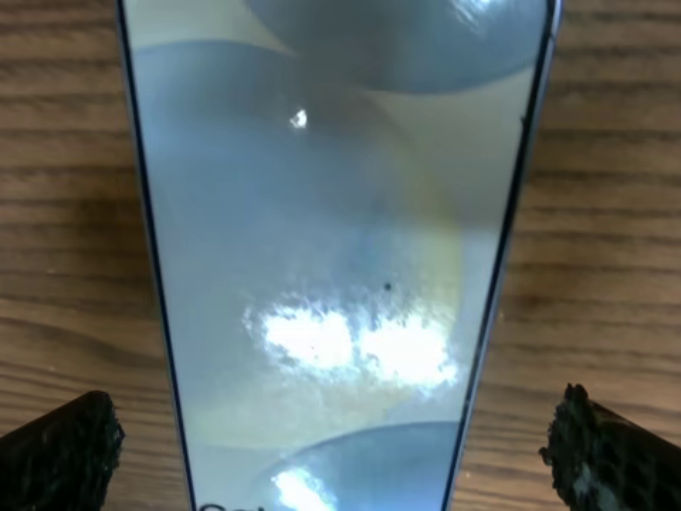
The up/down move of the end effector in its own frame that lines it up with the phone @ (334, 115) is 6 centimeters up.
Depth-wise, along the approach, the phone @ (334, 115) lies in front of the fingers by 2 centimeters.
